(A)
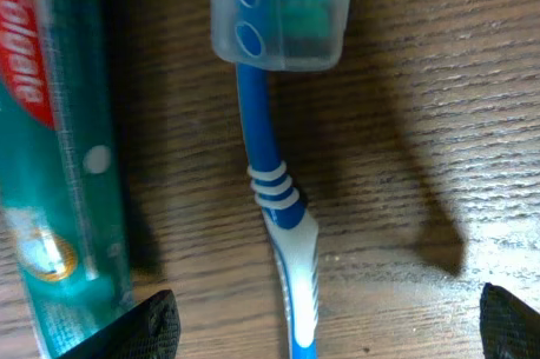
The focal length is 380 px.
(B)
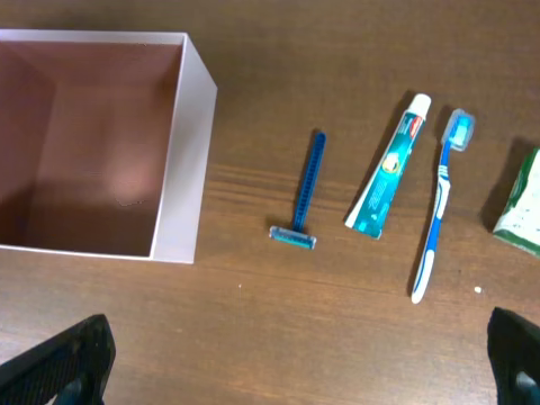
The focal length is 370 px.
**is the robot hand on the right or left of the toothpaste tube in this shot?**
left

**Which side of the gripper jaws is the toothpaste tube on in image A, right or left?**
left

